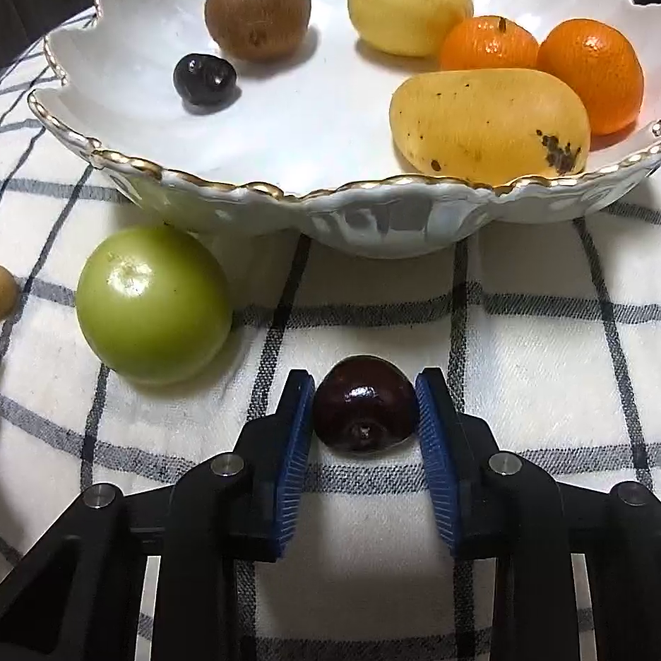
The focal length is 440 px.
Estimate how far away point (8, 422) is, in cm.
11.4
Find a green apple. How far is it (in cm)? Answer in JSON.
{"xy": [150, 299], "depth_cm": 10.1}
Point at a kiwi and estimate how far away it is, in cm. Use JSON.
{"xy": [256, 9], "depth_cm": 17.3}
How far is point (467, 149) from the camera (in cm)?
13.0
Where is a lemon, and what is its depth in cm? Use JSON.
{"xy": [405, 0], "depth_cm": 16.8}
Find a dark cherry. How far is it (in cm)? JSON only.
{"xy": [366, 407], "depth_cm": 10.2}
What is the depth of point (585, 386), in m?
0.12
